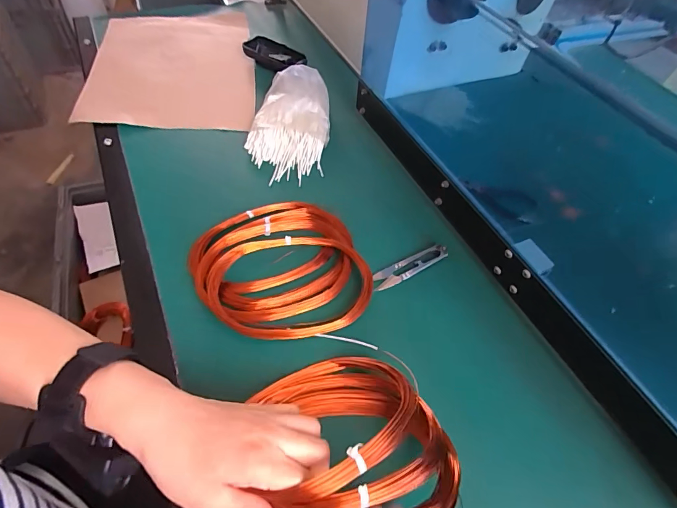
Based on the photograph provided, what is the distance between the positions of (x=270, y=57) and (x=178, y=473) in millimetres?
635

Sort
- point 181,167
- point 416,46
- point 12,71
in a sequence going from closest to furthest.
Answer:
1. point 181,167
2. point 416,46
3. point 12,71

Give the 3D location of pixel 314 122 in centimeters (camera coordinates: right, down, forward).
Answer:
(-3.4, -18.3, 54.0)

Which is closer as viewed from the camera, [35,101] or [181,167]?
[181,167]

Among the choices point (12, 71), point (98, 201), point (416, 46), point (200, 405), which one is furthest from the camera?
point (12, 71)

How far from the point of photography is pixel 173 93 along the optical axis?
62.6cm

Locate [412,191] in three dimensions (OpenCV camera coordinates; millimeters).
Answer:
(97, -80, 504)

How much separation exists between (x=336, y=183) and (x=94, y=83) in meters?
0.407

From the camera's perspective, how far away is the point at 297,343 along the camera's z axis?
379 mm

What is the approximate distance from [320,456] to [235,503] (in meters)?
0.059

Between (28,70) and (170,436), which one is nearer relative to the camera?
(170,436)

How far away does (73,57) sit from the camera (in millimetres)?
1920

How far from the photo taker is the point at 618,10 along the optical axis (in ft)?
2.802

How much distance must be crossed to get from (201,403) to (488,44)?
0.693m

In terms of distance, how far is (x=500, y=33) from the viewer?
0.651 meters

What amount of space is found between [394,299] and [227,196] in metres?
0.248

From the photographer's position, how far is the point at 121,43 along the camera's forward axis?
0.666 m

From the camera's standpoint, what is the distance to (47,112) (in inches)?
67.35

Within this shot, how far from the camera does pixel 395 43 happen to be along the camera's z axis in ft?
1.905

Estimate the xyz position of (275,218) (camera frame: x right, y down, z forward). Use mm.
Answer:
(-72, -41, 445)

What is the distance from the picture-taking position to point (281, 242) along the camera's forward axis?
413 millimetres

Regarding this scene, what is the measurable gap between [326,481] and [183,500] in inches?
3.46

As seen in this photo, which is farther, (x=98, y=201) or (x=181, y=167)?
(x=98, y=201)
